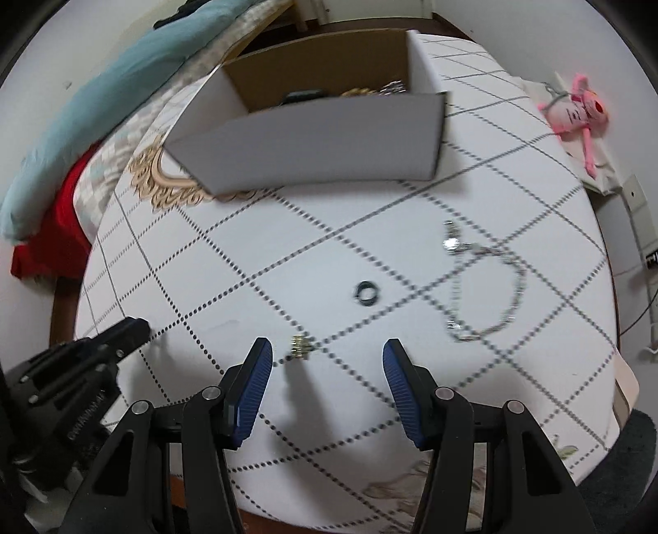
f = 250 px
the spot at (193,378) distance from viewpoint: 6 inches.
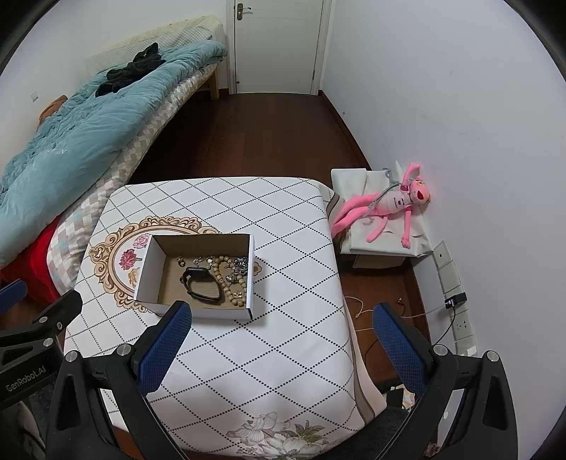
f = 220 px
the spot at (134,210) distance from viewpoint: 17 inches.
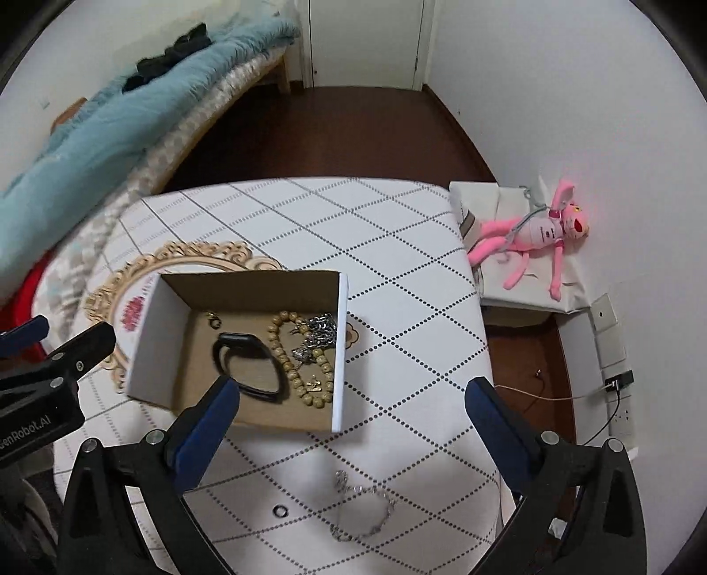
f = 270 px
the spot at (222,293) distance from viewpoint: 9 inches.
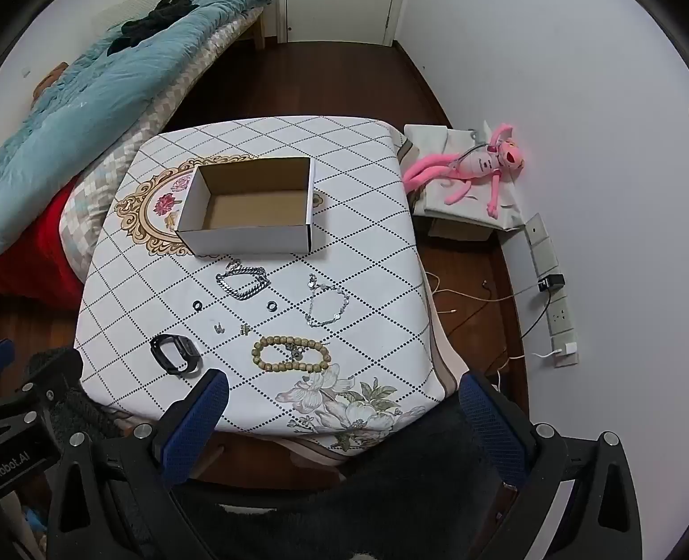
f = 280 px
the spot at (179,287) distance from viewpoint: 13 inches.
